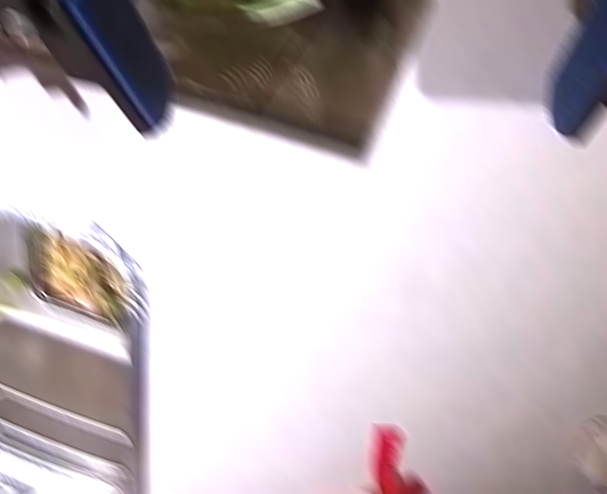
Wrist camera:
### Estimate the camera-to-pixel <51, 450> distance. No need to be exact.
53 centimetres or so.

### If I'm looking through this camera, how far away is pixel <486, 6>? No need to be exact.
Depth: 20 centimetres.

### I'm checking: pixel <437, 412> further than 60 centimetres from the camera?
no

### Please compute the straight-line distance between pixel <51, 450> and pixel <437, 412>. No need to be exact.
approx 48 centimetres

